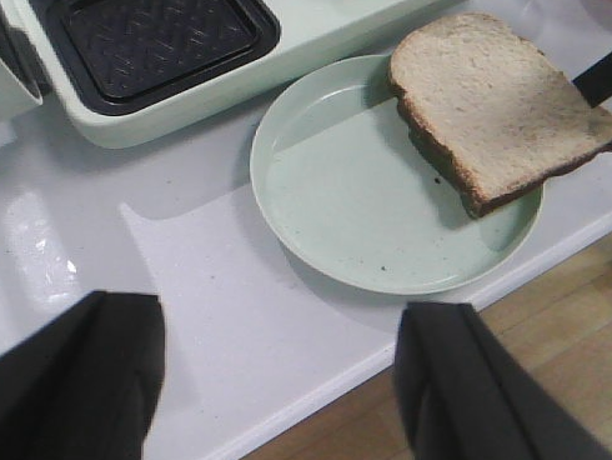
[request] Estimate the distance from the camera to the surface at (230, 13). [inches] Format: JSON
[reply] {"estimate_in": 16.2}
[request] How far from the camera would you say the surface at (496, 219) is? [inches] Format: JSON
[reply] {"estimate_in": 15.5}
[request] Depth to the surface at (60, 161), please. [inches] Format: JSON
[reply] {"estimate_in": 16.4}
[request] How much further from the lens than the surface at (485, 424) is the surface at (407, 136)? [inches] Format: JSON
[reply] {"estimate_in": 13.5}
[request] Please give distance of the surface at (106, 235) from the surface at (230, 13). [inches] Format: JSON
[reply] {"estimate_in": 6.7}
